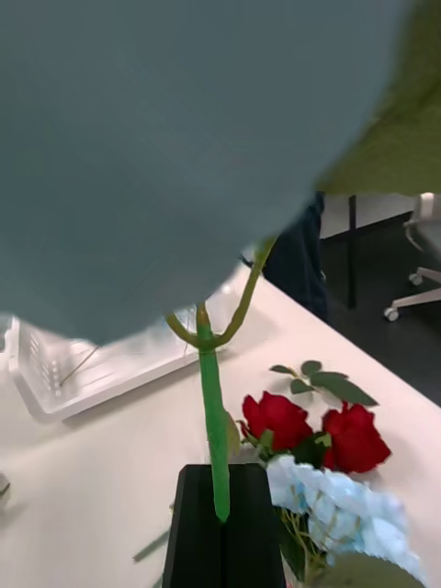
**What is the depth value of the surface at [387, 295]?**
~2008 mm.

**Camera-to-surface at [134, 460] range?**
~492 mm.

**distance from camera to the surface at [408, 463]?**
~424 mm.

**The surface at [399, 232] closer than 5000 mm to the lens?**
Yes.

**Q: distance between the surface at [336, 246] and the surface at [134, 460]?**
~2442 mm.

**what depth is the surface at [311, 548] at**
~341 mm.

